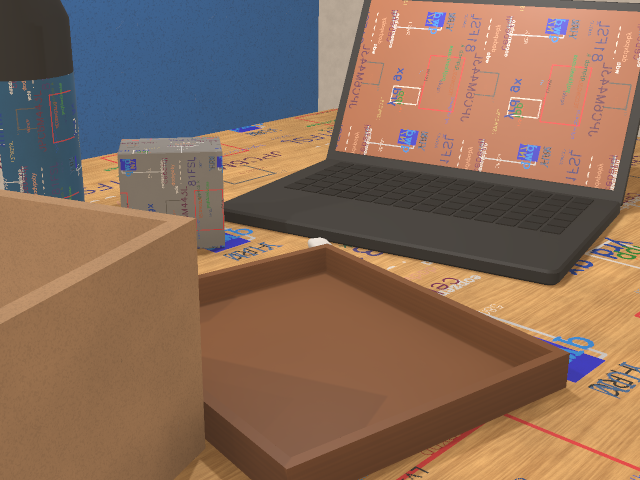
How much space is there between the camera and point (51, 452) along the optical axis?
1.072 ft

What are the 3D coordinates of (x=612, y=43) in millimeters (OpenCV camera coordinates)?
(274, -184, 831)

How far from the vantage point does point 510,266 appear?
653 mm

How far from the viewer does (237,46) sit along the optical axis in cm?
132.7

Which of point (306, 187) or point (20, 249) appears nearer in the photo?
point (20, 249)

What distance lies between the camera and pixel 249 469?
415mm

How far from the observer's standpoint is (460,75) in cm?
89.4

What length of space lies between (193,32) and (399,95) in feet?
1.485

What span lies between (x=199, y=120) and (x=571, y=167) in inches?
25.22

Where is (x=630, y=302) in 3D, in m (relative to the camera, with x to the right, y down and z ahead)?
(0.216, 0.043, 0.616)

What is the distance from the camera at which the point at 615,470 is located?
42.4 cm

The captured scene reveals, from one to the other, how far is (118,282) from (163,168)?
13.60 inches

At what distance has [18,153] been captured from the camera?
58.4 cm

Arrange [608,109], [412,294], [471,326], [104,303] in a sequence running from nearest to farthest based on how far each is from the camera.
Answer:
[104,303] → [471,326] → [412,294] → [608,109]

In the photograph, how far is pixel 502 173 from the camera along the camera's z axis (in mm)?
857

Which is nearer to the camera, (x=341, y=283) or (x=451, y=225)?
(x=341, y=283)

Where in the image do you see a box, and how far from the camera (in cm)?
(176, 181), 69.2 cm

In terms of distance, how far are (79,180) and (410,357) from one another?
268mm
